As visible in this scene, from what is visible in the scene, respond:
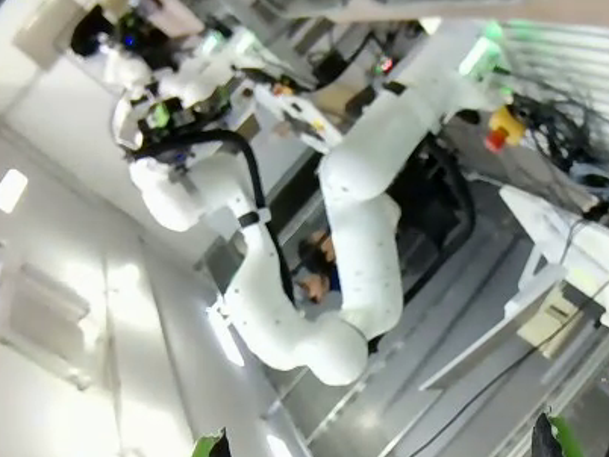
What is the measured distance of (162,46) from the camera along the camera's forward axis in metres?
2.66

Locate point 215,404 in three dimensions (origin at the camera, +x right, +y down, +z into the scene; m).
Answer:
(-0.643, 1.224, 3.752)

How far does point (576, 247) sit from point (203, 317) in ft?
14.42

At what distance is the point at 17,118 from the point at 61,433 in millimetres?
4203

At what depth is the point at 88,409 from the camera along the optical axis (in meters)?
2.55

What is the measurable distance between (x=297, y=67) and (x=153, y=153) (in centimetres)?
174.1

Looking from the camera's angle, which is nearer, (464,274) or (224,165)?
(224,165)

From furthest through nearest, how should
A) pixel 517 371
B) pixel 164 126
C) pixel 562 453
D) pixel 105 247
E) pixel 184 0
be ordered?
pixel 105 247 > pixel 517 371 > pixel 184 0 > pixel 164 126 > pixel 562 453

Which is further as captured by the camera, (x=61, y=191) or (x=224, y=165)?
(x=61, y=191)

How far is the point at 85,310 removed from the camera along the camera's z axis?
10.791ft

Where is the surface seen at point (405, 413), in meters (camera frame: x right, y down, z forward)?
(0.794, 1.479, 4.220)

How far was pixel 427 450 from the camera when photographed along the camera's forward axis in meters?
3.76

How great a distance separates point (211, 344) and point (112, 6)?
3063 mm

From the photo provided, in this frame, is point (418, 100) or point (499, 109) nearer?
point (418, 100)

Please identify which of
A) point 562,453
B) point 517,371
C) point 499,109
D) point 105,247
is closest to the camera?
point 562,453

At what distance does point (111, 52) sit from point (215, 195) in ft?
5.92

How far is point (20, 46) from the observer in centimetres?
514.5

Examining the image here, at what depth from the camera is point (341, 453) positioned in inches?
167.27

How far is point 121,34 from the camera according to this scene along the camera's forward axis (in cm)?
241.2

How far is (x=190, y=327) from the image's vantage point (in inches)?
184.51

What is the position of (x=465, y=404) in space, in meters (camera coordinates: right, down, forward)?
(1.167, 1.277, 3.783)

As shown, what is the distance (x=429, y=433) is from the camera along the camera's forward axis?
385.4 centimetres

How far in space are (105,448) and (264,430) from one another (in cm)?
176.1
